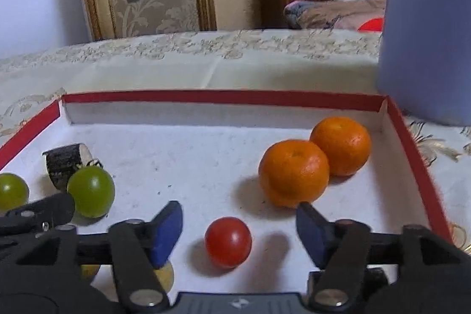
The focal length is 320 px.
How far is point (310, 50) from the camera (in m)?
0.451
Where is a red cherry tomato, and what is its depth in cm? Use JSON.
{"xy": [228, 242], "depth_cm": 15.3}
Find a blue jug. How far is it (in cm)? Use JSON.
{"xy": [447, 6], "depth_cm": 22.6}
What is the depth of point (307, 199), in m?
0.182
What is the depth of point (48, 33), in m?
0.830
